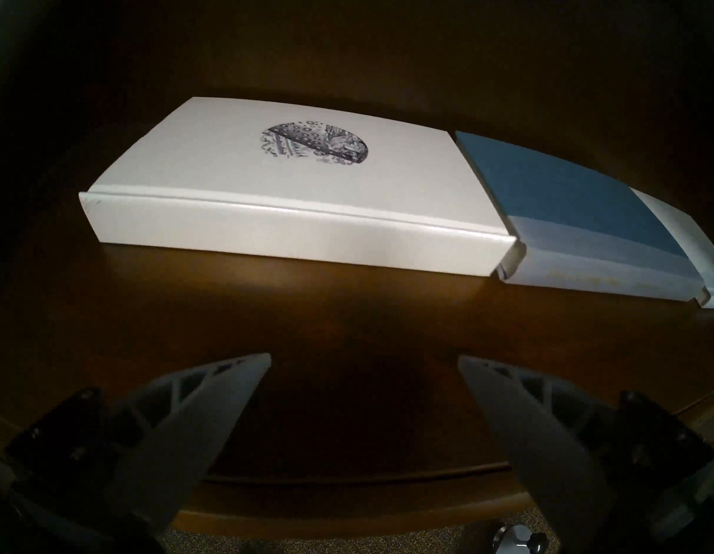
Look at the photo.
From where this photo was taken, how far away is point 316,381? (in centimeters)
Estimated at 11.7cm.

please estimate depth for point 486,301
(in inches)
6.4in, roughly.

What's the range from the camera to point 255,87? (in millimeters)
Point 255,87 sits about 240mm away.

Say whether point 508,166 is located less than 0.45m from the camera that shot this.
yes

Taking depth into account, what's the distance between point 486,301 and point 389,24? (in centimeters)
That's roughly 23.1cm.

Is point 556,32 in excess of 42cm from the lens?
no

